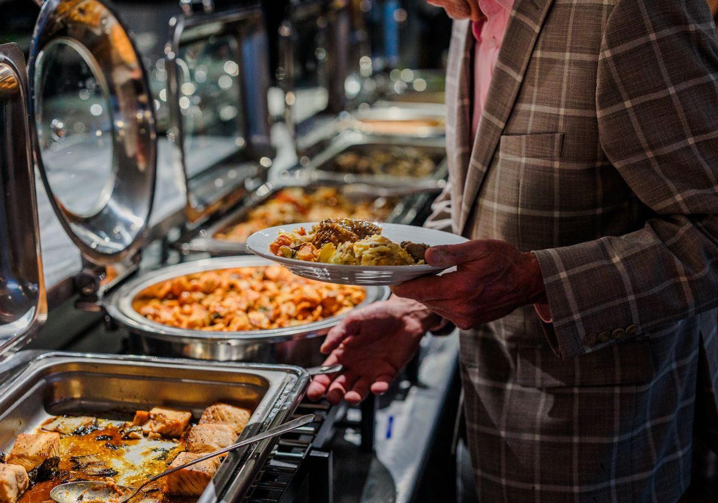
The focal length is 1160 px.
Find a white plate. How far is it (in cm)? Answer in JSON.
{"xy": [356, 272], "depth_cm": 130.3}
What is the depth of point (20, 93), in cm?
144.0
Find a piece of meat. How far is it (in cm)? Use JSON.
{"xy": [342, 230], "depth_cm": 143.4}
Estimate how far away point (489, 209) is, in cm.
155.4
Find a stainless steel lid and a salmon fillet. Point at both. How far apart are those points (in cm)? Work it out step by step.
Stainless steel lid: at (218, 106), depth ≈ 248.2 cm
Salmon fillet: at (163, 421), depth ≈ 145.8 cm
Gap across the image ≈ 52.6 cm
Depth gap = 248.2 - 145.8 = 102.4 cm
Total distance = √(gap across the image² + depth gap²) = √(52.6² + 102.4²) = 115.1 cm
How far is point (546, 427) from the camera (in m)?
1.568
